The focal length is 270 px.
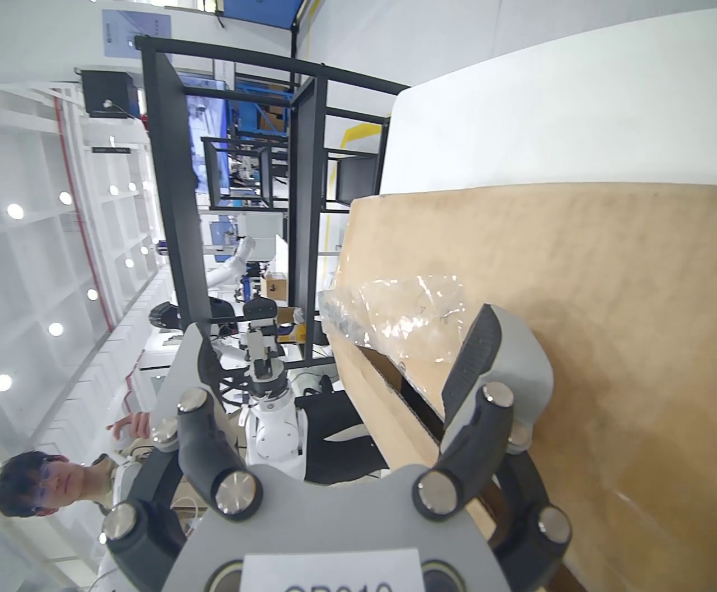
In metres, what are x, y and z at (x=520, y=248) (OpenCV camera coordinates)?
(0.076, -0.024, 0.116)

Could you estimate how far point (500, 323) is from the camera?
0.087 metres

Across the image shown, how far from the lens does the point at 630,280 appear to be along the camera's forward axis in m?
0.080

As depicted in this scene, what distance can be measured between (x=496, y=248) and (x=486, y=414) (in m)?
0.085

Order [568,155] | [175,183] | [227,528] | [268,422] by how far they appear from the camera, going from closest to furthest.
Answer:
[227,528], [568,155], [268,422], [175,183]

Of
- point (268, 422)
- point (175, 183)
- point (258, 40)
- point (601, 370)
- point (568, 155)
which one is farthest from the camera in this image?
point (258, 40)

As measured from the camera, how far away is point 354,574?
57mm

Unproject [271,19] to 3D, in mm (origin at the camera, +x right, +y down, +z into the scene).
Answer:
(-815, -3235, 2829)

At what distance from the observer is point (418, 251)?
184 mm

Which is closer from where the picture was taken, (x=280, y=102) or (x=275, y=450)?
(x=275, y=450)

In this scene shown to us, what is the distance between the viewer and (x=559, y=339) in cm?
10.3

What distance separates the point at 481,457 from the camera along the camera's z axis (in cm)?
6.6

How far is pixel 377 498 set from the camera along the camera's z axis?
6.3 centimetres

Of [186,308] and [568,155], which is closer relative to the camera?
[568,155]

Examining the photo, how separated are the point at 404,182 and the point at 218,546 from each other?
1.714 ft

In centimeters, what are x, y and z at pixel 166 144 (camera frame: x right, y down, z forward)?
(-37.6, -33.8, 55.7)

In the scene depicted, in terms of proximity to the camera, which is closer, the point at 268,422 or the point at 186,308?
the point at 268,422

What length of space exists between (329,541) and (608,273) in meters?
0.113

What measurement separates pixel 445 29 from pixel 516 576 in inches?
70.18

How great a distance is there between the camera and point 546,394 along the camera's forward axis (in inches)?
3.05

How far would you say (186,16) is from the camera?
278.0cm

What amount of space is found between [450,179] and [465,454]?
1.273 feet

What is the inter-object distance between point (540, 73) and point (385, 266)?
25.0 centimetres
